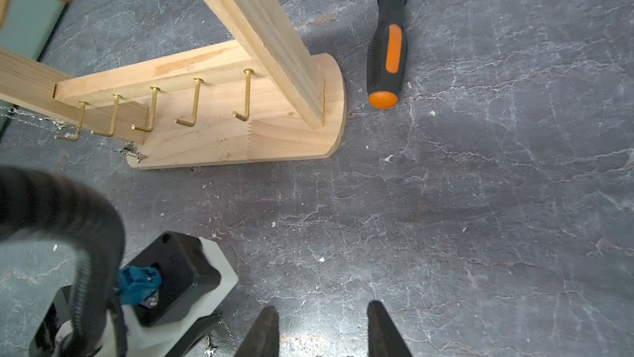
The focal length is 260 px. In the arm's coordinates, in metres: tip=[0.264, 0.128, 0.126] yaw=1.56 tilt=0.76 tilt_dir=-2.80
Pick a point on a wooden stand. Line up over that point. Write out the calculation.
Wooden stand: at (294, 125)
Spot straight below the gripper: (369, 285)
Error right in the picture ≈ -0.060 m
Error up in the picture ≈ 0.126 m
Picture right, in the arm's axes = (cos(yaw), sin(yaw)) = (cos(1.56), sin(1.56)) = (0.011, 1.000)
Picture up, in the arm's axes = (-sin(yaw), cos(yaw)) = (-1.000, 0.011)
Move = error right × picture right + error up × picture up = -0.060 × (0.011, 1.000) + 0.126 × (-1.000, 0.011) = (-0.127, -0.059) m
New position = tip + move = (0.264, 0.128) + (-0.127, -0.059) = (0.137, 0.069) m
Length of the move = √((-0.127)² + (-0.059)²) = 0.140 m
Lined up before moving (within 0.02 m)? 0.140 ≥ 0.02, so no
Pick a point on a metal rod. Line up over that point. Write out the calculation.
Metal rod: at (249, 71)
Spot straight below the gripper: (369, 285)
Error right in the picture ≈ -0.059 m
Error up in the picture ≈ 0.129 m
Picture right, in the arm's axes = (cos(yaw), sin(yaw)) = (cos(1.56), sin(1.56)) = (0.011, 1.000)
Picture up, in the arm's axes = (-sin(yaw), cos(yaw)) = (-1.000, 0.011)
Move = error right × picture right + error up × picture up = -0.059 × (0.011, 1.000) + 0.129 × (-1.000, 0.011) = (-0.130, -0.058) m
New position = tip + move = (0.264, 0.128) + (-0.130, -0.058) = (0.134, 0.070) m
Length of the move = √((-0.130)² + (-0.058)²) = 0.142 m
Lined up before moving (within 0.02 m)? 0.142 ≥ 0.02, so no
